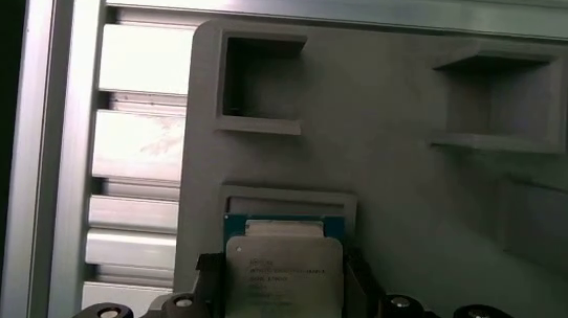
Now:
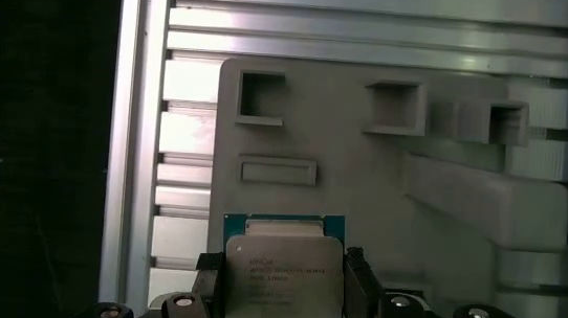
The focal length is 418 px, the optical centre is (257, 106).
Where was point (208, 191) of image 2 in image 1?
[169, 241]
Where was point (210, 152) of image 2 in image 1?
[175, 176]
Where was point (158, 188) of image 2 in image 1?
[90, 236]
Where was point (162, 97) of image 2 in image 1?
[99, 86]
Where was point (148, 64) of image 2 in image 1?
[74, 29]
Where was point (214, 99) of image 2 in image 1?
[183, 89]
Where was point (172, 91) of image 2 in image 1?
[114, 76]
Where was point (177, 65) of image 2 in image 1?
[123, 32]
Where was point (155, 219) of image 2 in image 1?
[85, 286]
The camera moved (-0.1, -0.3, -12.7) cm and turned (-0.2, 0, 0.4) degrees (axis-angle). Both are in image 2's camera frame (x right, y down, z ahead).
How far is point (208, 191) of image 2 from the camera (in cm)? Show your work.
Match in image 1: (169, 241)
Lens distortion: small
Without the rotation = (169, 241) rotated by (0.2, 0, -0.4) degrees = (170, 240)
Disparity in y = 240 - 191 = 49 px
Pixels from centre = 240 - 106 = 134 px
Depth = (focal length * move down - pixels from centre * move ahead) / disparity = (418 * (-0.3) - 134 * (-12.7)) / 49 = (-125.4 - (-1701.8)) / 49 = 1576.4 / 49 = 32.2 cm
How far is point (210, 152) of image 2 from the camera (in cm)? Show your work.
Match in image 1: (175, 176)
Lens distortion: small
Without the rotation = (175, 176) rotated by (0.2, 0, -0.4) degrees = (176, 175)
Disparity in x = 176 - 210 = -34 px
Pixels from centre = 176 - 257 = -81 px
Depth = (focal length * move right - pixels from centre * move ahead) / disparity = (418 * (-0.1) - (-81) * (-12.7)) / (-34) = (-41.8 - 1028.7) / (-34) = -1070.5 / (-34) = 31.5 cm
